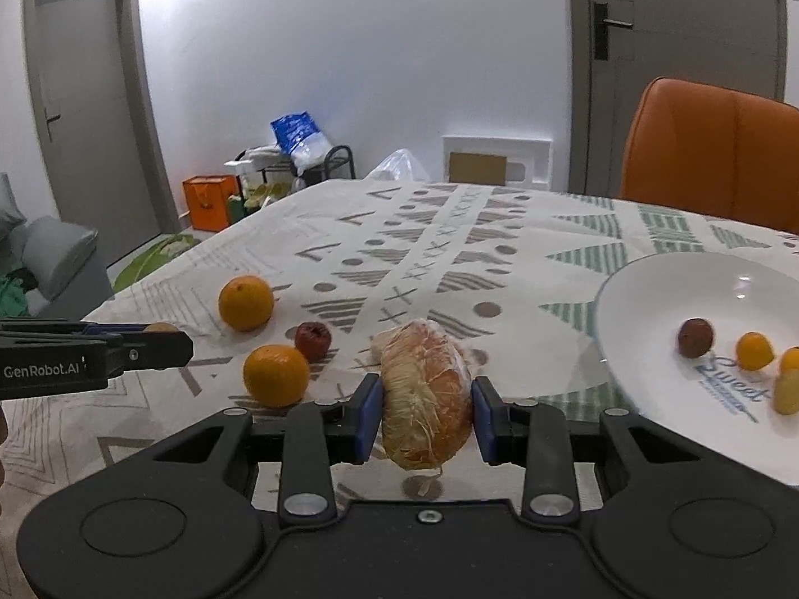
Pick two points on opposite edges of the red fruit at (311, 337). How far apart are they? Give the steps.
Physical span ≈ 2.5 cm
Edges: (300, 324), (326, 354)
Span in the image = sqrt((326 - 300)^2 + (354 - 324)^2) = 40 px
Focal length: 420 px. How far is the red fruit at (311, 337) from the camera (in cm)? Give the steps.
Distance = focal length * physical span / span in the image = 420 * 2.5 / 40 = 26.2 cm
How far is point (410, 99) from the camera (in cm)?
169.4
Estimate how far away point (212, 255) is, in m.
0.405
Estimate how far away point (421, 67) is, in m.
1.607
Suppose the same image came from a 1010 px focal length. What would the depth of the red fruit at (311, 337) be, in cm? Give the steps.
Distance = focal length * physical span / span in the image = 1010 * 2.5 / 40 = 63.1 cm
